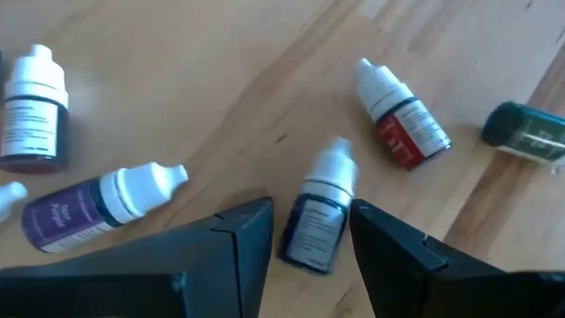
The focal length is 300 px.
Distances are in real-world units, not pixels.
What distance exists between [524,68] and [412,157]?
85 mm

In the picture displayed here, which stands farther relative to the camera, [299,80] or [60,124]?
[299,80]

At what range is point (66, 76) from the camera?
122 millimetres

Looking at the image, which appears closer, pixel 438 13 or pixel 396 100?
pixel 396 100

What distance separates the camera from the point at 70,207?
9.0 centimetres

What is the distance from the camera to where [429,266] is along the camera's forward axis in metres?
0.060

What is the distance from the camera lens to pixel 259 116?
12.2cm

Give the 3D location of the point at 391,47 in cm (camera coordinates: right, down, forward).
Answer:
(5.0, -5.2, 13.6)

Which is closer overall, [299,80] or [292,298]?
[292,298]

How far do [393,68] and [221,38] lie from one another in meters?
0.078

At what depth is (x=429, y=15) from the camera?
0.142 meters

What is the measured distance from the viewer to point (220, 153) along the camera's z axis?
117 millimetres

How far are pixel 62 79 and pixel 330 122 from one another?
0.344 feet

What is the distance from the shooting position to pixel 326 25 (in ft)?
0.449

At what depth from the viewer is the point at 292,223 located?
3.86 inches

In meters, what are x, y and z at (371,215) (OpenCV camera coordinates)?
(0.027, 0.017, 0.089)

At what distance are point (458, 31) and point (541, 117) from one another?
0.056 metres

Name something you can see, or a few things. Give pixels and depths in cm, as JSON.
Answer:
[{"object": "red-labelled bottle", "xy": [405, 122], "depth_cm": 10.7}]
